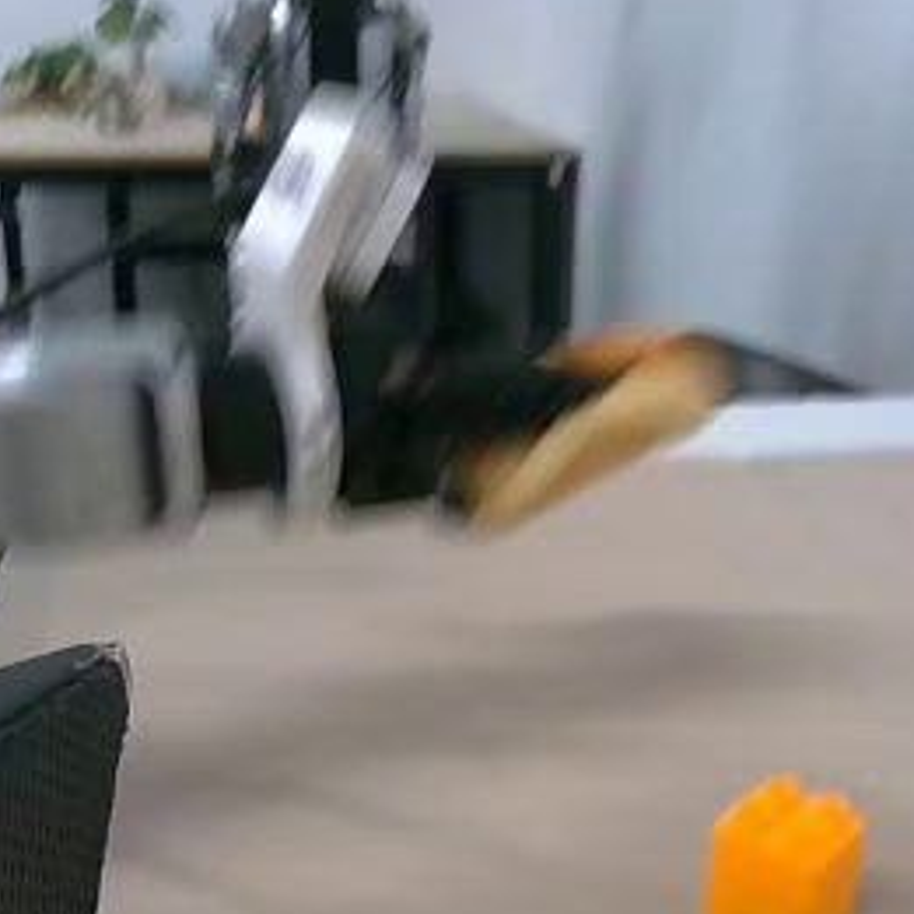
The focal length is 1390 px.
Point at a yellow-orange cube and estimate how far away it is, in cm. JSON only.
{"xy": [789, 845], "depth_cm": 35.8}
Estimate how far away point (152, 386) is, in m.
0.375
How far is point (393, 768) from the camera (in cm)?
43.9
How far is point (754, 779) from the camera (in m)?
0.440
